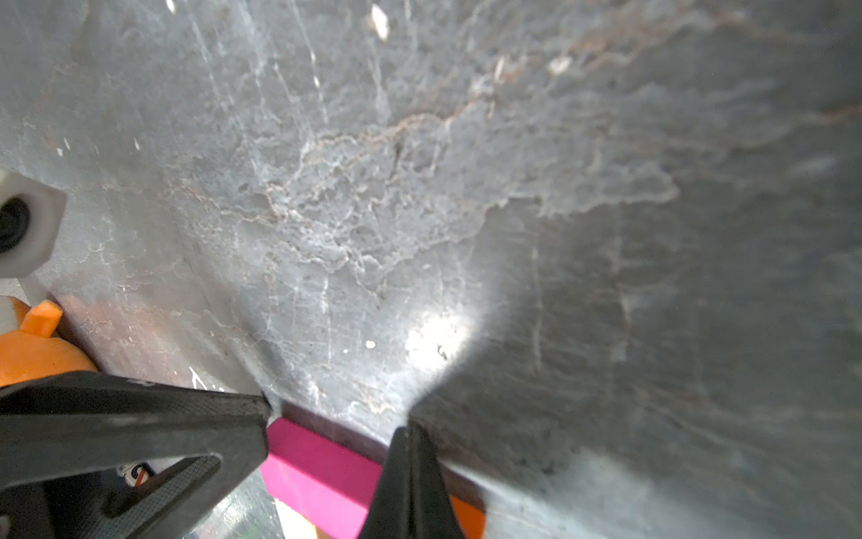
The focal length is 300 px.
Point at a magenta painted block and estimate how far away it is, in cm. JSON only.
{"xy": [318, 476], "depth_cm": 10.8}
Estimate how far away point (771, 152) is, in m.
0.04
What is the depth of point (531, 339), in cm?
6.7
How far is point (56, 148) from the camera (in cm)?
15.8
